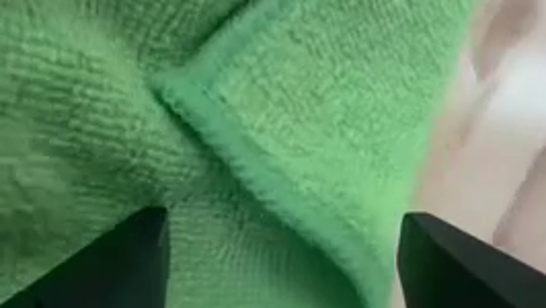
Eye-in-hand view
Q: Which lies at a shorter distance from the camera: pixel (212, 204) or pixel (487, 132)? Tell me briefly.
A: Closer: pixel (212, 204)
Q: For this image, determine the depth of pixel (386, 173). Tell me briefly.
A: Pixel (386, 173) sits about 14.6 cm away.
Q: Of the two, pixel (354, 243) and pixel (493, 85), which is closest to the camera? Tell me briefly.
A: Pixel (354, 243), it seems.
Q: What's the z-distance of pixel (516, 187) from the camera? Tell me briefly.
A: Somewhere near 20.1 cm.
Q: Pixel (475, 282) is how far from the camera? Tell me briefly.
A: Roughly 8.3 cm.
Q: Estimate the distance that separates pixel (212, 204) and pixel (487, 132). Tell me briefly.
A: I'd say 9.5 cm.
